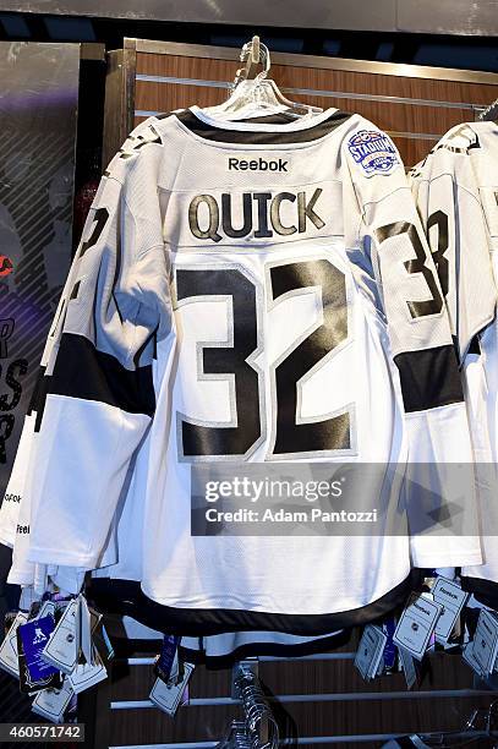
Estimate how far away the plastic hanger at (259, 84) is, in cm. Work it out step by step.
Endpoints: (204, 109), (321, 109)
Real span ≈ 24.3 cm
Apparent span = 321 − 204 = 117 px
Focal length ≈ 690 px
Distance = focal length × real span / apparent span = 690 × 24.3 / 117 = 143.3 cm
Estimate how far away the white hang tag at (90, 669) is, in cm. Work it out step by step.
Endpoints: (68, 681), (103, 662)
Real span ≈ 6.9 cm
Apparent span = √((103 − 68)² + (681 − 662)²) = 40 px
Distance = focal length × real span / apparent span = 690 × 6.9 / 40 = 119.0 cm
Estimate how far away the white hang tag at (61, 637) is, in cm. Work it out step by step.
Endpoints: (78, 599), (46, 661)
Real span ≈ 12.1 cm
Apparent span = √((78 − 46)² + (661 − 599)²) = 70 px
Distance = focal length × real span / apparent span = 690 × 12.1 / 70 = 119.3 cm
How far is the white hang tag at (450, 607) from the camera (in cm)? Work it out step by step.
Endpoints: (456, 582), (436, 641)
Real span ≈ 11.2 cm
Apparent span = √((456 − 436)² + (641 − 582)²) = 62 px
Distance = focal length × real span / apparent span = 690 × 11.2 / 62 = 124.6 cm
